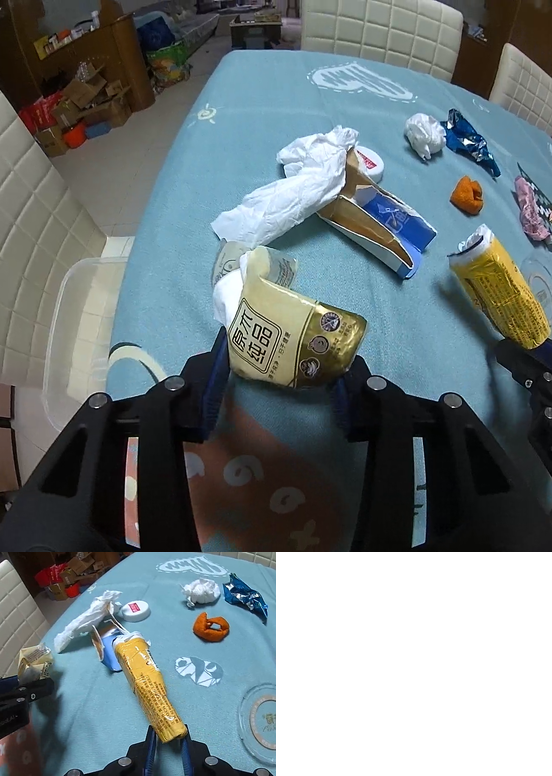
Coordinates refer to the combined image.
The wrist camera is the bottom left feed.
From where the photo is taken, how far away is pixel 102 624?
216mm

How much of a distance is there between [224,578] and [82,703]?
0.336 meters

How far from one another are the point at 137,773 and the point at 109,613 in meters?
0.182

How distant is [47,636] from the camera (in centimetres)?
27.0

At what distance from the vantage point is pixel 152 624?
0.715 ft

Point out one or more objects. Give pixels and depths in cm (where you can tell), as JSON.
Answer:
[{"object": "white lid", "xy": [135, 610], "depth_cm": 22.5}, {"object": "crumpled tissue ball", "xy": [201, 591], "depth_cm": 20.7}, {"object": "blue foil wrapper", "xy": [246, 597], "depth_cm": 19.9}, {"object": "clear round lid", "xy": [274, 723]}, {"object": "yellow wrapper", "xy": [146, 682], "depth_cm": 10.5}, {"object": "orange peel", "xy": [211, 627]}]

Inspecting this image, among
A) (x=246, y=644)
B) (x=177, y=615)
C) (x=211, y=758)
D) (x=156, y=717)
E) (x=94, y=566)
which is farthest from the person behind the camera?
(x=94, y=566)

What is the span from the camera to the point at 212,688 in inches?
5.80

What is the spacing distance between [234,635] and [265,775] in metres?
0.174

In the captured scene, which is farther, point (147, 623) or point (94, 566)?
point (94, 566)

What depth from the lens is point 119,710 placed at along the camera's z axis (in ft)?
0.509

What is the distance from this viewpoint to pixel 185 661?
0.173 m

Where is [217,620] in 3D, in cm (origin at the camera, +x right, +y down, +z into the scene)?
(9.0, -5.4, 17.7)

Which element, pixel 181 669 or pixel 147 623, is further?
pixel 147 623

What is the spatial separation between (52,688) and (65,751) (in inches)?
2.63

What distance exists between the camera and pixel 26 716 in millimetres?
98

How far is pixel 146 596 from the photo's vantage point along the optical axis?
26.7 centimetres

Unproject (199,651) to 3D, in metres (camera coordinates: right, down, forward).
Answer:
(0.068, -0.015, 0.177)
